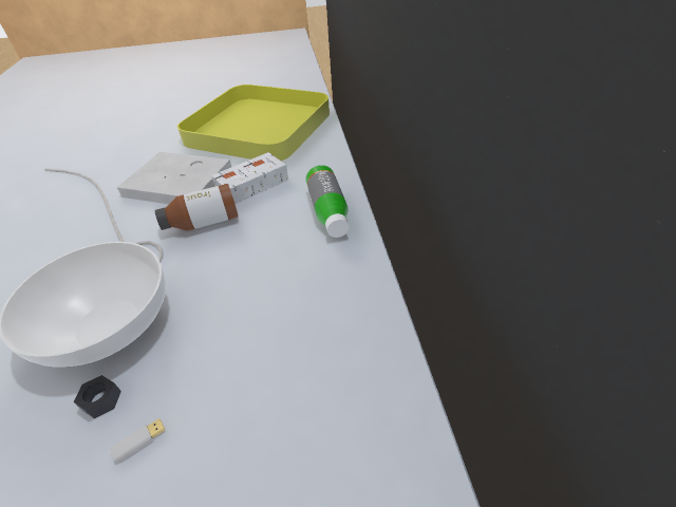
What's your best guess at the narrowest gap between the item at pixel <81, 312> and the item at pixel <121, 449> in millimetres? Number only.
82

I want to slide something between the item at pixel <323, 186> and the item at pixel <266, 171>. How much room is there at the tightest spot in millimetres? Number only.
54

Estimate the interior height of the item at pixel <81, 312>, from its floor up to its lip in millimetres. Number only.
56

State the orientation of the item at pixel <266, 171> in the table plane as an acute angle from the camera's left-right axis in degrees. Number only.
38

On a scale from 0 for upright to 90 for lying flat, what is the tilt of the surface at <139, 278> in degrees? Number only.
50

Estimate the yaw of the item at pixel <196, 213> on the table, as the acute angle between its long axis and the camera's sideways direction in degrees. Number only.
22

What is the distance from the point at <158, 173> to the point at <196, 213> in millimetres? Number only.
174

